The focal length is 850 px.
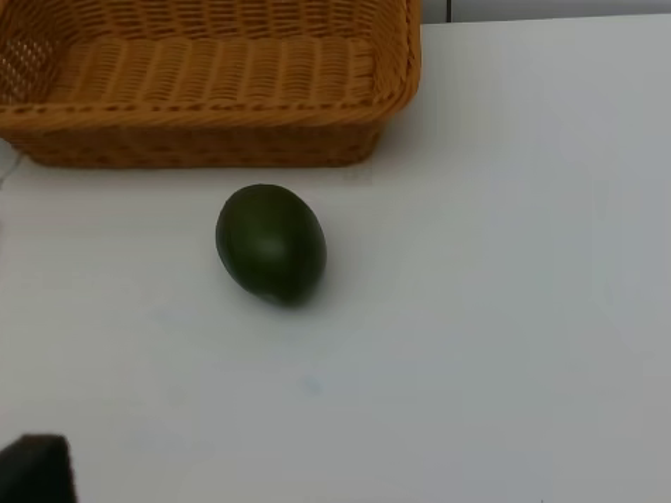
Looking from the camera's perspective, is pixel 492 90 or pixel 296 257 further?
pixel 492 90

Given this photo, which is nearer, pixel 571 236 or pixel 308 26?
pixel 571 236

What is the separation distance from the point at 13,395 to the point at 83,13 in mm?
377

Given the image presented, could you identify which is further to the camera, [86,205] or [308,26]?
[308,26]

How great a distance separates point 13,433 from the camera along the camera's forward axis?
17.96 inches

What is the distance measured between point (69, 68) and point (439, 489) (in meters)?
0.48

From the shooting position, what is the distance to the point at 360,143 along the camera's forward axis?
55.2cm

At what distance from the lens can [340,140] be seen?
547 mm

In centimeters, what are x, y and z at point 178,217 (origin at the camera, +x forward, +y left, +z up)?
(55.9, 10.2, 2.2)

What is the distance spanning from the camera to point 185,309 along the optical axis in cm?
50.4

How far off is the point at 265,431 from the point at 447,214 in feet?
0.61

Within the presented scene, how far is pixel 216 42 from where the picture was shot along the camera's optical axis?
720 millimetres

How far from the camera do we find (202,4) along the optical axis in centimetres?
71.1

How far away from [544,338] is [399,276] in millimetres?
93

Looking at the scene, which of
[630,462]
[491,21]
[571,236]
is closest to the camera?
[630,462]

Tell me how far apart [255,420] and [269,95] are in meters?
0.30

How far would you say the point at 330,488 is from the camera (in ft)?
1.37

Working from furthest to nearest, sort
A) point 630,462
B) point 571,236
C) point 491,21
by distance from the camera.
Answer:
1. point 491,21
2. point 571,236
3. point 630,462

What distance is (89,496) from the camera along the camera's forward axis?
427mm

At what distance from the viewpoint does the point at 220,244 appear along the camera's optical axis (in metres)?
0.48

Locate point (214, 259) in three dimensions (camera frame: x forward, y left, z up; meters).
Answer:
(0.530, 0.075, -0.005)

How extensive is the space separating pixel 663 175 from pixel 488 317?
17.1 centimetres

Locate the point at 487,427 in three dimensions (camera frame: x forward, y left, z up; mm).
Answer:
(432, -77, -90)
